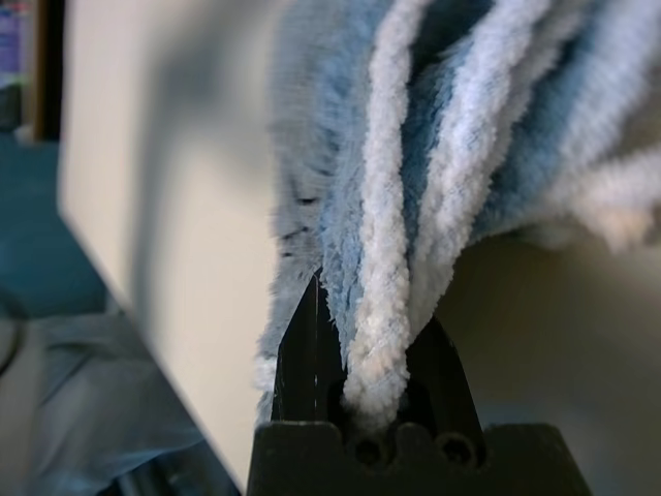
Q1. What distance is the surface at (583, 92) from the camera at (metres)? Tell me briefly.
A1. It's roughly 0.088m from the lens.

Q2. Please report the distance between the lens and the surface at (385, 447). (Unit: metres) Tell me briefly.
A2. The camera is 0.069m from the surface at (385, 447).

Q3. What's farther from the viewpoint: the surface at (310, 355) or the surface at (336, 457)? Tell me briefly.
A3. I think the surface at (310, 355).

